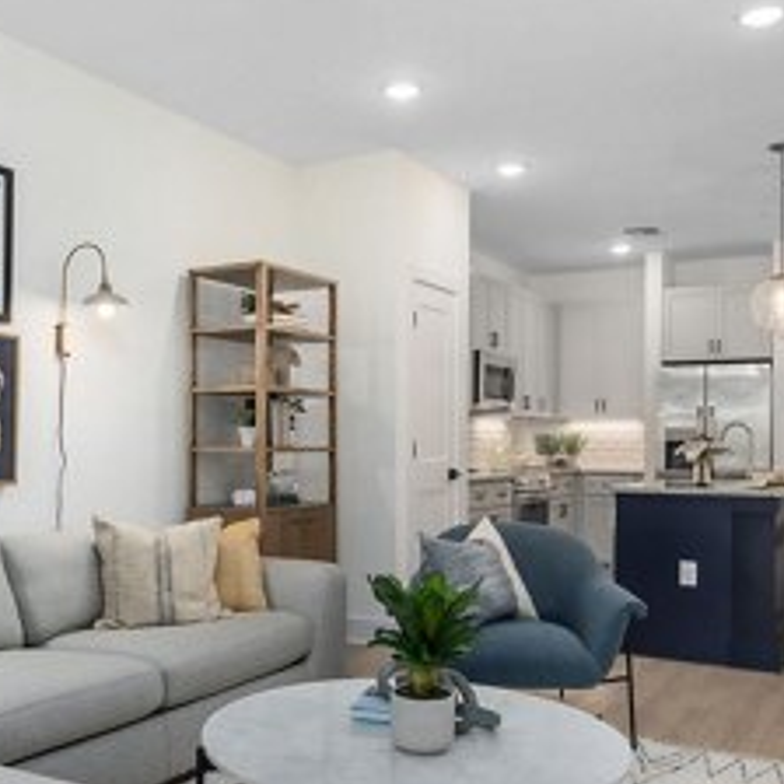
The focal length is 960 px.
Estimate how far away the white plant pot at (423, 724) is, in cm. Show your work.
Opposite edges: (392, 721), (456, 721)
Physical size ~ 15.0 cm
Size in the image = 456 - 392 = 64 px
Depth = focal length * physical size / size in the image = 960 * 15.0 / 64 = 225.0 cm
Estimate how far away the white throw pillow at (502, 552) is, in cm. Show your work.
Opposite edges: (475, 522), (536, 617)
Physical size ~ 44.2 cm
Size in the image = sqrt((536 - 475)**2 + (617 - 522)**2) = 113 px
Depth = focal length * physical size / size in the image = 960 * 44.2 / 113 = 375.5 cm
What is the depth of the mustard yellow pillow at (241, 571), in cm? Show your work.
Opposite edges: (235, 520), (243, 612)
Physical size ~ 36.9 cm
Size in the image = sqrt((243 - 235)**2 + (612 - 520)**2) = 92 px
Depth = focal length * physical size / size in the image = 960 * 36.9 / 92 = 385.0 cm
